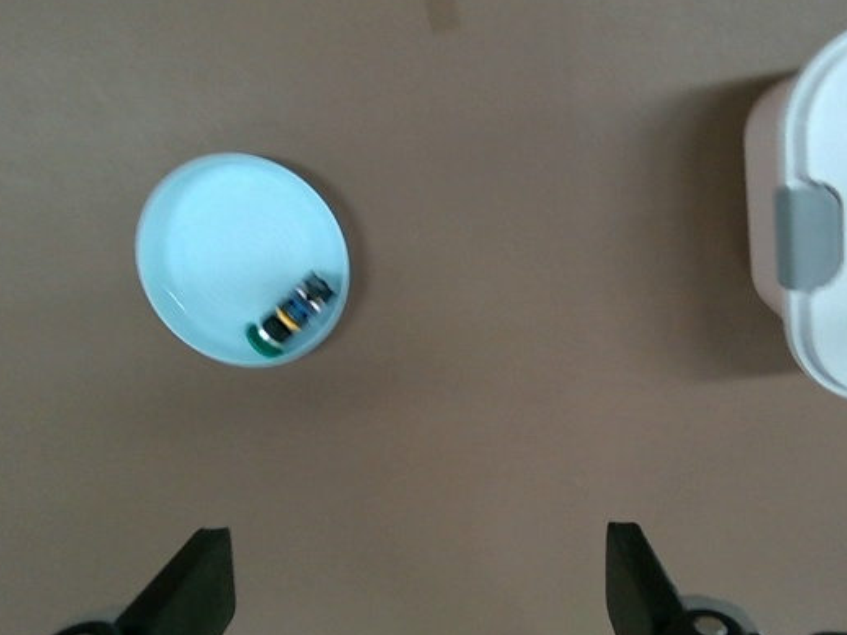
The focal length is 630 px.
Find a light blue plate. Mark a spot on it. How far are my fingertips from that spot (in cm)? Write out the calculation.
Where the fingertips would meet: at (424, 536), depth ≈ 16.4 cm
Light blue plate: at (235, 229), depth ≈ 55.3 cm
Ahead = object depth - fingertip depth = 55.3 - 16.4 = 38.9 cm
Right of the fingertips ≈ -18.9 cm
Down from the fingertips ≈ -12.2 cm
Distance = sqrt(ahead^2 + right^2 + down^2) = sqrt(38.9^2 + (-18.9)^2 + (-12.2)^2) = 44.9 cm
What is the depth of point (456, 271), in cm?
55.5
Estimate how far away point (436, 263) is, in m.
0.55
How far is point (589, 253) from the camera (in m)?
0.55
